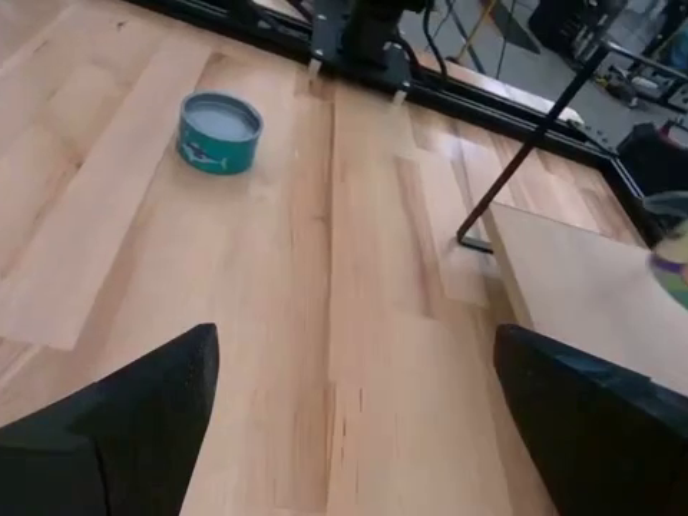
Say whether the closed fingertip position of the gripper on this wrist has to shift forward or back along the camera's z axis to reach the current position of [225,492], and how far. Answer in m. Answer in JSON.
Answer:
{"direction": "forward", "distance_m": 0.103}

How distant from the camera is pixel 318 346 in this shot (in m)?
0.286

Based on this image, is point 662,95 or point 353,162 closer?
point 353,162

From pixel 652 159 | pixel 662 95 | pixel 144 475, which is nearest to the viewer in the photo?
pixel 144 475

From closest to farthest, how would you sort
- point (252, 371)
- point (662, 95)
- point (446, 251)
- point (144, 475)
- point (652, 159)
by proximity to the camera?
point (144, 475) → point (252, 371) → point (446, 251) → point (652, 159) → point (662, 95)

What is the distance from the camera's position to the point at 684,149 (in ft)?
7.992

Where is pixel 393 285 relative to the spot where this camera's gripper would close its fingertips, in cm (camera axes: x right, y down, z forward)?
(3.1, 0.1, 23.8)

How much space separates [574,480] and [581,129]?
2.285 feet

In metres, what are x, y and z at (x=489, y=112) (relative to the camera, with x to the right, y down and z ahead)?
(0.183, -0.184, 0.597)

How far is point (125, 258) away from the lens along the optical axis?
275 mm

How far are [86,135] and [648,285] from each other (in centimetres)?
45.8

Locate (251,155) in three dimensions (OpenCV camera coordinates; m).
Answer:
(-0.074, -0.081, 0.368)

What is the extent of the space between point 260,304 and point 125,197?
119 millimetres

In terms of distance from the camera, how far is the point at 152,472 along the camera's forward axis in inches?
2.78

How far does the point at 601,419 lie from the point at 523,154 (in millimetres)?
306

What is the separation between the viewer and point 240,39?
1.687ft

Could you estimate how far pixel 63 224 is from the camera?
0.274m

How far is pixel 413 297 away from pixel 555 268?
110 millimetres

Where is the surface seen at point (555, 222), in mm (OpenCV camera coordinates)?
(180, -30, 404)

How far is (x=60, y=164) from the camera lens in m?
0.304

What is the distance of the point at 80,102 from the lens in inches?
13.87

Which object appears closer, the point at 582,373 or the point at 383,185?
the point at 582,373

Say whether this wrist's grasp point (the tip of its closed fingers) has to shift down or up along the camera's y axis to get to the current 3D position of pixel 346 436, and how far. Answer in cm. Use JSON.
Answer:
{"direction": "down", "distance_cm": 7.9}

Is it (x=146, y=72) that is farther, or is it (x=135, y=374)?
(x=146, y=72)

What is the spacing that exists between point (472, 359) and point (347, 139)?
0.245 m

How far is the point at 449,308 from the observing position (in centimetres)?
35.4

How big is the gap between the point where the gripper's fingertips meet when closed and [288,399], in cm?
16.1
